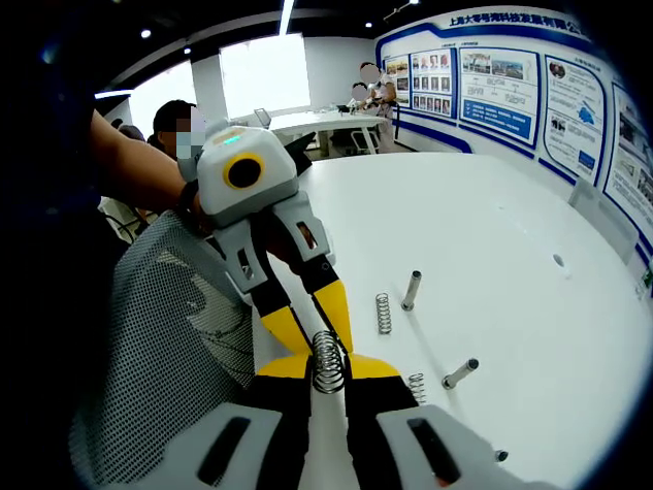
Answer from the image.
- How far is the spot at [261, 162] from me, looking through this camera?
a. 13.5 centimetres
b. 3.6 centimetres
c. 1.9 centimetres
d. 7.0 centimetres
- a.
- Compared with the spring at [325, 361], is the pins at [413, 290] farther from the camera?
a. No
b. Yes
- b.
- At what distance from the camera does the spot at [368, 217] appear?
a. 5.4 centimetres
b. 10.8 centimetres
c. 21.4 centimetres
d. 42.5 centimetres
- d.
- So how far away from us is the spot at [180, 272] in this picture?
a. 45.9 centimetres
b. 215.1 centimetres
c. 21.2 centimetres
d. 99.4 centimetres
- c.
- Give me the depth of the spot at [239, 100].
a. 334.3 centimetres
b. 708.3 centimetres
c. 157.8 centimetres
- a.
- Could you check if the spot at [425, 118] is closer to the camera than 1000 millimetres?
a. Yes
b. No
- b.
